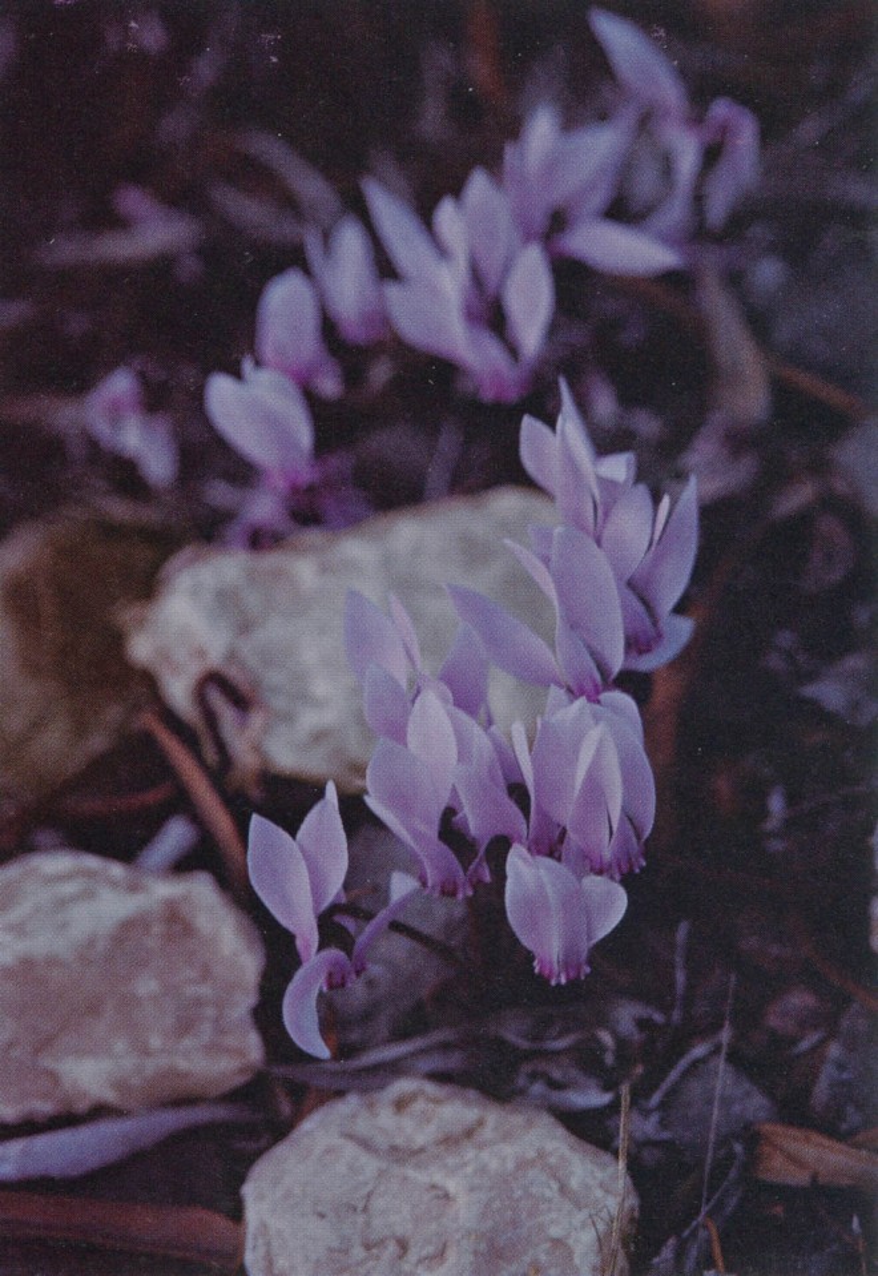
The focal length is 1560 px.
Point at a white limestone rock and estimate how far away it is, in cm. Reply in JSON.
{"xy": [303, 627], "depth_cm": 22.7}
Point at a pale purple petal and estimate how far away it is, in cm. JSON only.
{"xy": [588, 596], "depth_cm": 20.6}
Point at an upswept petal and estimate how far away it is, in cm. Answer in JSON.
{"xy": [413, 813], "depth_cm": 20.8}
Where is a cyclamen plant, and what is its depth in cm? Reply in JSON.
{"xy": [499, 775], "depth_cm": 20.6}
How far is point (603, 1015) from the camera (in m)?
0.22
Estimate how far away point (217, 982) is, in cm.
21.8
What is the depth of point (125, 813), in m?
0.23
